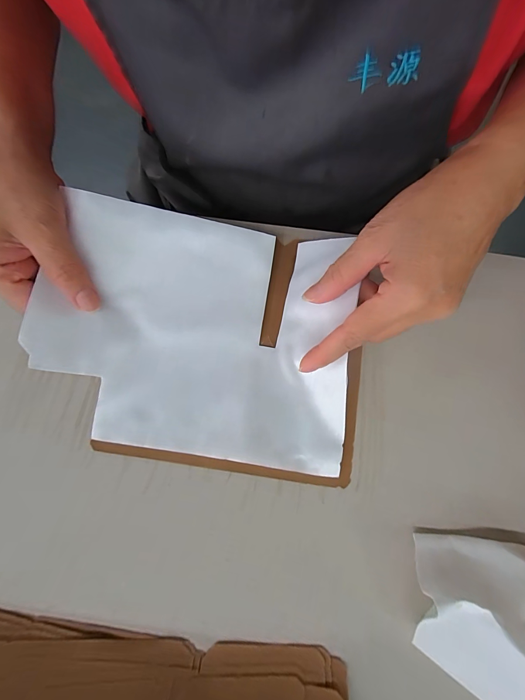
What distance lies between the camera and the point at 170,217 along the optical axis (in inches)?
9.85

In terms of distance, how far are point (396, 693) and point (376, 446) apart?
5.64 inches

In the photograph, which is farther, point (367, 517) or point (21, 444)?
point (21, 444)

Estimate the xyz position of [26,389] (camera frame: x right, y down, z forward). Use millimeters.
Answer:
(-182, 29, 268)

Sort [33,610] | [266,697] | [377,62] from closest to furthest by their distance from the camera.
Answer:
[377,62] < [266,697] < [33,610]

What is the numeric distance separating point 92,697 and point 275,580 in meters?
0.12

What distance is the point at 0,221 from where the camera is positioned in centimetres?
21.2

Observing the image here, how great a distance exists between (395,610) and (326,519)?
2.70 inches

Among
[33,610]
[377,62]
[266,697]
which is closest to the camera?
[377,62]

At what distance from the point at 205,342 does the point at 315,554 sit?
16.9 cm

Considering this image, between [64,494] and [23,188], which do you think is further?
[64,494]

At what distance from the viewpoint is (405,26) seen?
155 mm

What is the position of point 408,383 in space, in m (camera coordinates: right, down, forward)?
(0.116, 0.025, 0.255)

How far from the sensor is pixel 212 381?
0.852 ft

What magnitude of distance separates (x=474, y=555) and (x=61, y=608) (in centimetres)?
26.9

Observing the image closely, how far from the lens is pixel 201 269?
0.26 metres

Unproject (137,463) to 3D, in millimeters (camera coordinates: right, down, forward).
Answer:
(-90, 81, 252)

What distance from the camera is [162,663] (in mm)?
216

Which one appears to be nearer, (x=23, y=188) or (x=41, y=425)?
(x=23, y=188)

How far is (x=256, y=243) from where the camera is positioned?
0.26 meters

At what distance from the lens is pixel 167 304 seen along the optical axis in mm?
263

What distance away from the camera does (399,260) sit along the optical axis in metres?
0.18

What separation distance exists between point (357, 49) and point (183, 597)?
34.5cm
